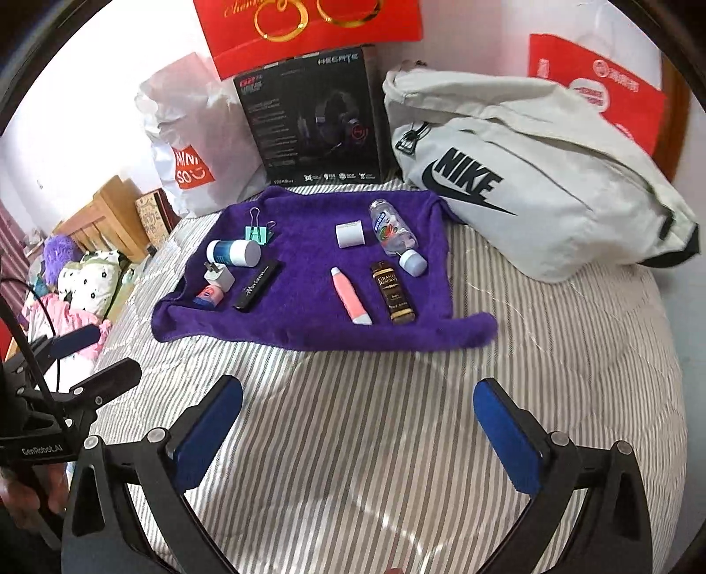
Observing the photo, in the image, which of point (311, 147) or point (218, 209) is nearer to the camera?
point (311, 147)

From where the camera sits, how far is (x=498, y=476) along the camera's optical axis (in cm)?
16.4

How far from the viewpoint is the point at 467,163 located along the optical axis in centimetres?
25.9

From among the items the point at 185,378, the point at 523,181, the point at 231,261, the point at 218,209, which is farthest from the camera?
the point at 218,209

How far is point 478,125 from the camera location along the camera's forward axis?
0.245m

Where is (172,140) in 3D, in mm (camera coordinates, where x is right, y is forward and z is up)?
(-282, 286, 242)

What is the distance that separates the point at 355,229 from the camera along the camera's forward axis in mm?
311

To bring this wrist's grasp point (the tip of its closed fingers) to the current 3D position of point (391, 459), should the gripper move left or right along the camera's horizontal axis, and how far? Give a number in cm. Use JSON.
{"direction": "right", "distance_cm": 2.6}

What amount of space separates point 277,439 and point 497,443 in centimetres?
19.5

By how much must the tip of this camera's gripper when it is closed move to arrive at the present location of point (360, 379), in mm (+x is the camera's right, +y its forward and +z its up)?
(1, 109, -35)

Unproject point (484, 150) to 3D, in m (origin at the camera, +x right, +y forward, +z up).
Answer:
(0.137, 0.240, 0.163)

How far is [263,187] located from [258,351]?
339mm

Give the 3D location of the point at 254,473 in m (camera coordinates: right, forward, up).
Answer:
(-0.093, 0.194, -0.156)

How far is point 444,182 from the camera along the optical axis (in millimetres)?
301

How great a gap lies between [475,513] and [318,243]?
0.344 meters

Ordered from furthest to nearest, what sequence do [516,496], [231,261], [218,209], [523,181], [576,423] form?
1. [218,209]
2. [231,261]
3. [523,181]
4. [576,423]
5. [516,496]

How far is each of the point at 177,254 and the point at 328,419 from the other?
0.410m

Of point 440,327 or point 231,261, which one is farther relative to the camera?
point 231,261

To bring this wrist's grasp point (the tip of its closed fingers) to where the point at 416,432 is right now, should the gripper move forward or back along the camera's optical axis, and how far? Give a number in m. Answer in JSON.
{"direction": "forward", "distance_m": 0.073}

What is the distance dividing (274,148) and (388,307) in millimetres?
340

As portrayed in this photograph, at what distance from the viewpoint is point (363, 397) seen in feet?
0.748

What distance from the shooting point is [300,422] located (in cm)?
22.1

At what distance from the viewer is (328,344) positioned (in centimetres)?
24.8

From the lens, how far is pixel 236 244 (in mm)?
321

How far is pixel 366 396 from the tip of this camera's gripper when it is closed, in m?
0.110

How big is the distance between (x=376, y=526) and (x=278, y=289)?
26.6 centimetres

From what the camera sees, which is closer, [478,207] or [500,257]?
[478,207]
